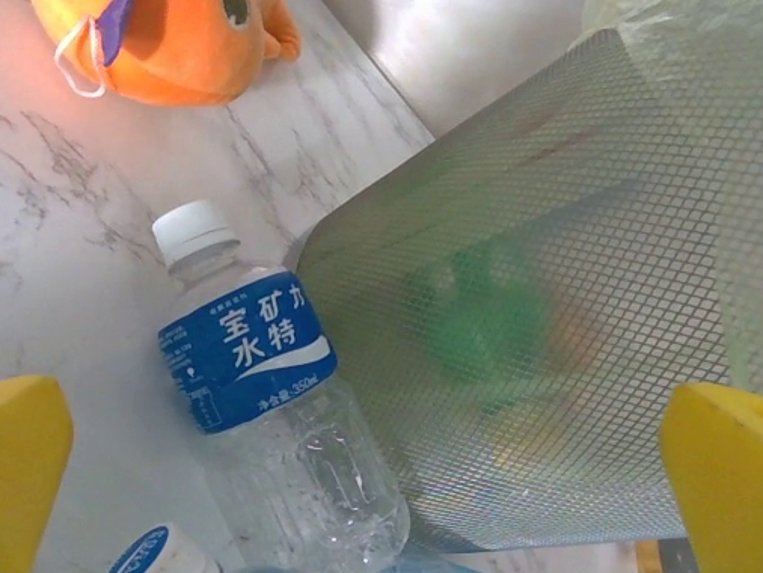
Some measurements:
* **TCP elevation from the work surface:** 0.157 m
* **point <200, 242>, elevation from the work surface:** 0.043 m
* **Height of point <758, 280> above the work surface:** 0.210 m
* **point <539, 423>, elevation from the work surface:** 0.124 m
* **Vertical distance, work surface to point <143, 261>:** 0.000 m
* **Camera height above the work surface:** 0.218 m
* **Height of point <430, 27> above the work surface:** 0.061 m
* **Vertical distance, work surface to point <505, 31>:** 0.114 m
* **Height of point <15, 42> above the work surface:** 0.000 m
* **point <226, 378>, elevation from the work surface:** 0.044 m
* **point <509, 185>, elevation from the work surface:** 0.148 m
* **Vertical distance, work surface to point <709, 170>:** 0.212 m
